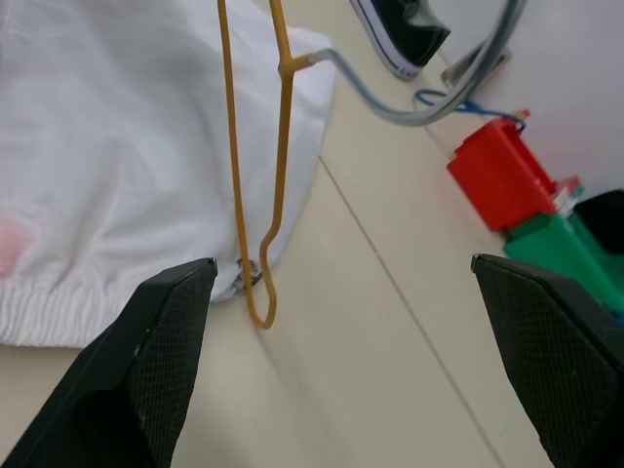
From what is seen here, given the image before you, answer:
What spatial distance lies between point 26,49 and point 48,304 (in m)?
0.155

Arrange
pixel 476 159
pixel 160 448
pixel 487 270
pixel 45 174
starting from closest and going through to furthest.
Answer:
pixel 160 448
pixel 487 270
pixel 45 174
pixel 476 159

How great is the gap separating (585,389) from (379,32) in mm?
536

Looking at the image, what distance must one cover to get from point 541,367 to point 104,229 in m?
0.190

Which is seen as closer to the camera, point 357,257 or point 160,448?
point 160,448

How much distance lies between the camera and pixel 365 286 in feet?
1.040

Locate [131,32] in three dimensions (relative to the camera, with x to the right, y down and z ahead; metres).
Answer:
(-0.123, -0.141, 0.265)

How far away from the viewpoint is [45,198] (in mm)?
181

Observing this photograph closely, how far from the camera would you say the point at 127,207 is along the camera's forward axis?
0.202 m

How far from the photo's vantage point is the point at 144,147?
0.225m

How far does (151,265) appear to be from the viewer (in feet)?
0.647

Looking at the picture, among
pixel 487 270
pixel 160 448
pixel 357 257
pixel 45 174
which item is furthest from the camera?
pixel 357 257

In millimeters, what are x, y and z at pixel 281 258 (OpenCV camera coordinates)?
(-18, 18, 275)

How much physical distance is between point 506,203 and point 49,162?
17.85 inches

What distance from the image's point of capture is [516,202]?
447mm

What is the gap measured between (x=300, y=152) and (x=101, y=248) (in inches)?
7.27

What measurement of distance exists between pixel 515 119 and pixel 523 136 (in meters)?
0.156

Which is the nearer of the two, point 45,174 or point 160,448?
point 160,448

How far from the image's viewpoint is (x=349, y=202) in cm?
35.2

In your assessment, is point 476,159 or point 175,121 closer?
point 175,121

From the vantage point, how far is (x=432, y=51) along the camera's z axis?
19.41 inches

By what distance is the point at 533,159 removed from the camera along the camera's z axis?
1.812 feet

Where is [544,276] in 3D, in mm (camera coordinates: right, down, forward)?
(47, 9, 75)
